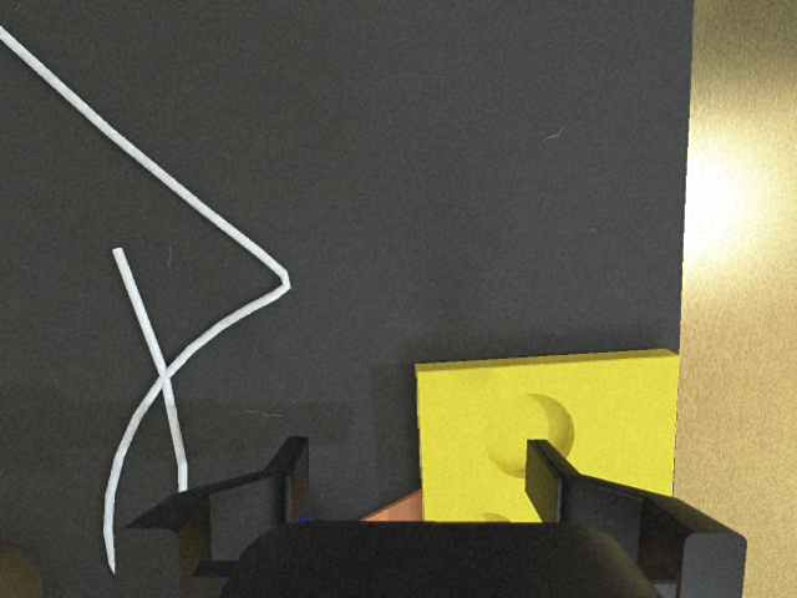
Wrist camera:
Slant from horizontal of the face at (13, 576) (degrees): 72
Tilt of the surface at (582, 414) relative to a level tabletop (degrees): 0
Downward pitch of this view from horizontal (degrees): 80
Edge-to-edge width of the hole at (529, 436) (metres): 0.04
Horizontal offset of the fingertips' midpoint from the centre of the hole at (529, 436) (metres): 0.05
